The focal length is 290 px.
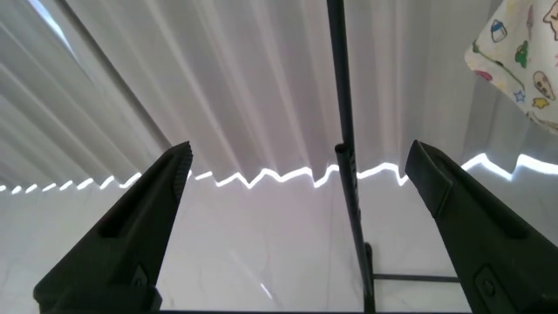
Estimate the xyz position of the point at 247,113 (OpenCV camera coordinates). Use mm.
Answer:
(-129, -201, 1281)

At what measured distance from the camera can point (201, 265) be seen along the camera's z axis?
125.8 centimetres

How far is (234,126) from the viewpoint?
1342 millimetres

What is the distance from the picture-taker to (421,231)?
111.6 cm

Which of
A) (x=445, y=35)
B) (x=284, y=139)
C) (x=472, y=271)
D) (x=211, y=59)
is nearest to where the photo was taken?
(x=472, y=271)

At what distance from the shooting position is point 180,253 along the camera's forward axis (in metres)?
1.329

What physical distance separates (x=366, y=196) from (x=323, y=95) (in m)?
0.499

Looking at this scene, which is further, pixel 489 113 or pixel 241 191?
pixel 241 191

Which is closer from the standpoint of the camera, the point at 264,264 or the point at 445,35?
the point at 445,35

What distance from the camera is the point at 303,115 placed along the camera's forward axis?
1.232 m

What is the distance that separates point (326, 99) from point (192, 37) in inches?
22.67

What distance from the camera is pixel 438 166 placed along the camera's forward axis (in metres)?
0.192

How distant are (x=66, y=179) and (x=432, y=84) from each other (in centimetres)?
218.3

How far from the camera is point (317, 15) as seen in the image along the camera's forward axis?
93.6 centimetres

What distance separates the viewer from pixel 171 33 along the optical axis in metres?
1.041

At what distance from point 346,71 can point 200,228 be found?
1.213 m

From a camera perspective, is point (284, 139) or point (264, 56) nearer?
point (264, 56)

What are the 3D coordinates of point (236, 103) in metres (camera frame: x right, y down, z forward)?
(-0.173, -0.242, 1.252)

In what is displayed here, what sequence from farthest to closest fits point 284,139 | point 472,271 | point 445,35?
point 284,139 → point 445,35 → point 472,271

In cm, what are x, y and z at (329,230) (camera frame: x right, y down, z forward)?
(23.0, 31.3, 122.3)

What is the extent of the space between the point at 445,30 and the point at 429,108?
309mm

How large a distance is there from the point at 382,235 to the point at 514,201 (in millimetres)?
525

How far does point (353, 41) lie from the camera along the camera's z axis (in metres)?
0.975
